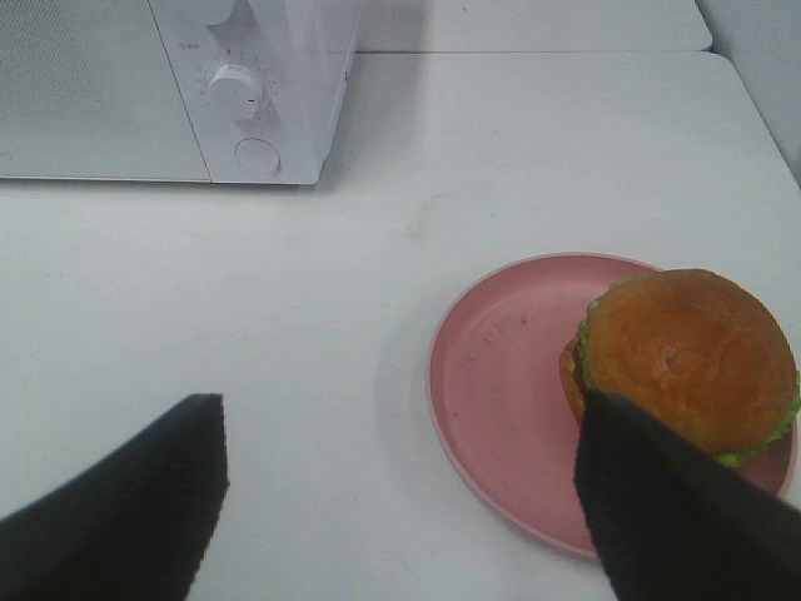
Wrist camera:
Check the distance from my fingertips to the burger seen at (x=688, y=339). That's about 23.1 centimetres.
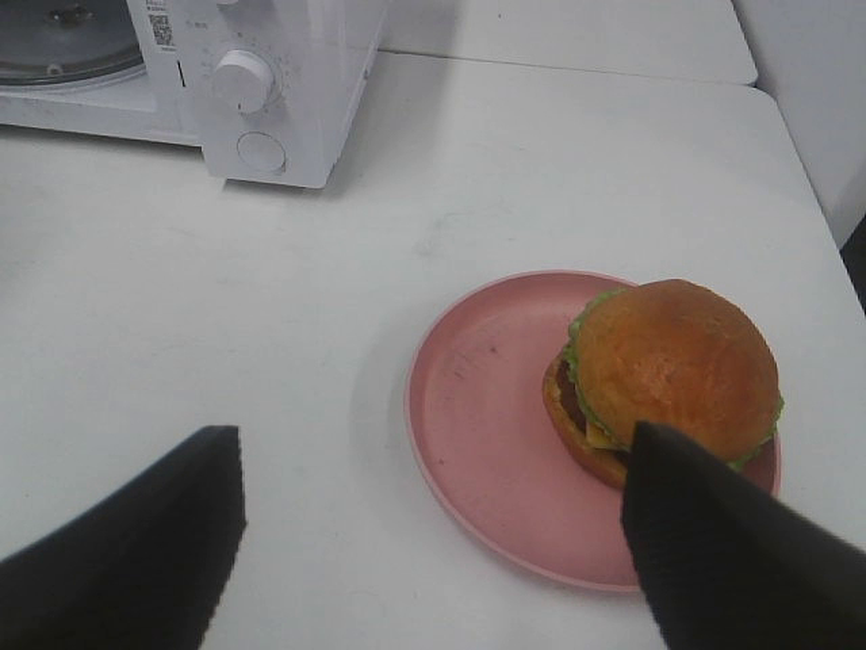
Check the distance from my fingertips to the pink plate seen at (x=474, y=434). That's about 28.2 centimetres.
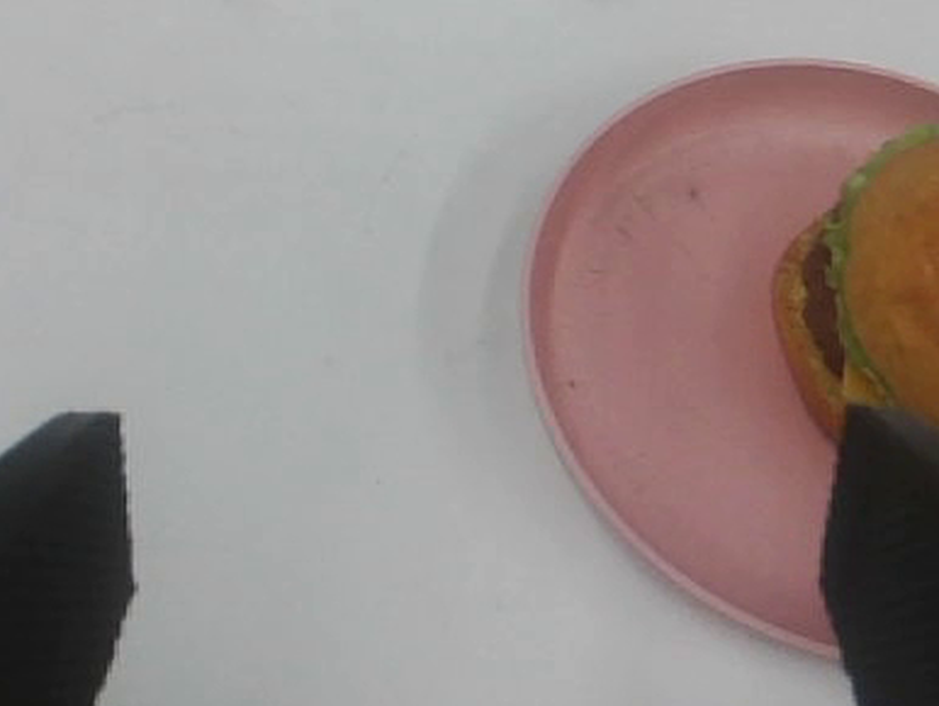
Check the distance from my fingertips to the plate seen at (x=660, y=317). That's about 29.3 centimetres.
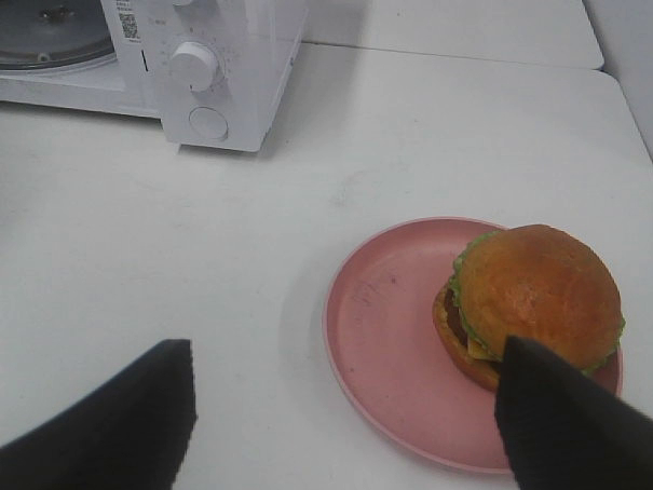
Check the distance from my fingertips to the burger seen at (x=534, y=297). That's about 23.5 centimetres.
